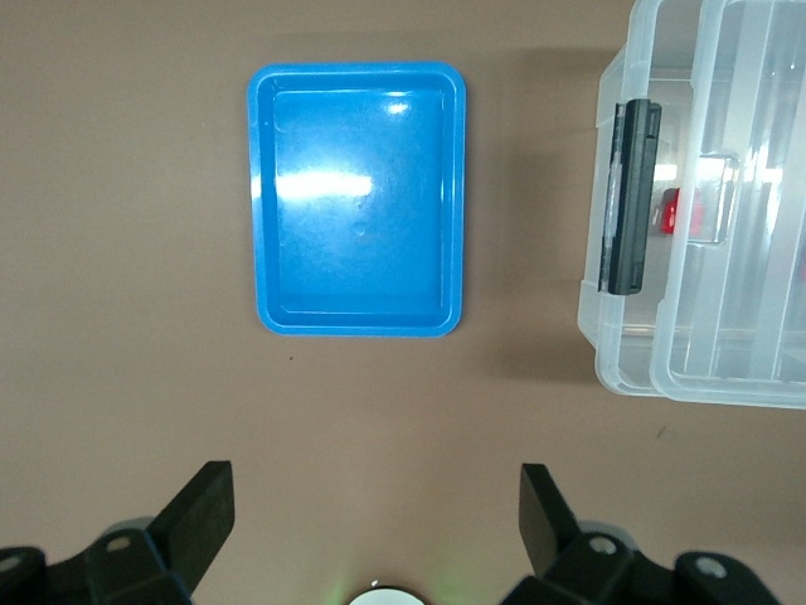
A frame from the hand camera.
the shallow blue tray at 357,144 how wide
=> about 0.263 m
